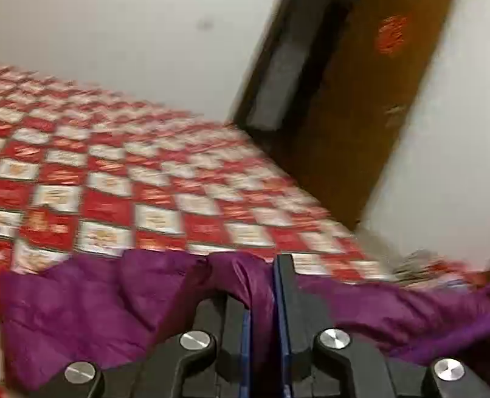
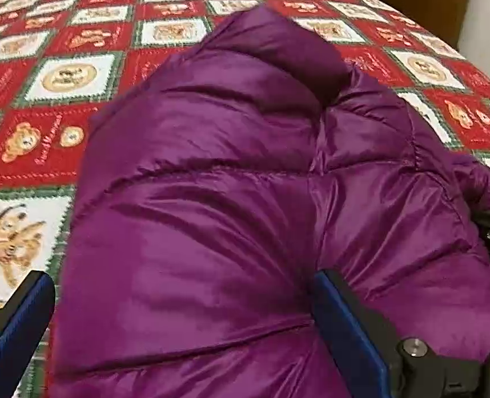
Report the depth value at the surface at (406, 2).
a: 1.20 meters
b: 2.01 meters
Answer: b: 2.01 meters
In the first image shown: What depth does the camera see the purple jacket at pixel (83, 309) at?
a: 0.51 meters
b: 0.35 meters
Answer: b: 0.35 meters
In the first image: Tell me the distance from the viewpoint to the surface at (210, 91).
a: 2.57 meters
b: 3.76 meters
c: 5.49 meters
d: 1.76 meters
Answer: a: 2.57 meters
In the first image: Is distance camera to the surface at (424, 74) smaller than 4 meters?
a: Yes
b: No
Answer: a: Yes
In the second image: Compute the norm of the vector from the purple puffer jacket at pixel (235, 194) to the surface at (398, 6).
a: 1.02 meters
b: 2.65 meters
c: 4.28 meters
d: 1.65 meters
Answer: b: 2.65 meters
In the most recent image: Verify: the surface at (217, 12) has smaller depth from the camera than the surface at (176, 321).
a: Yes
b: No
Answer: b: No
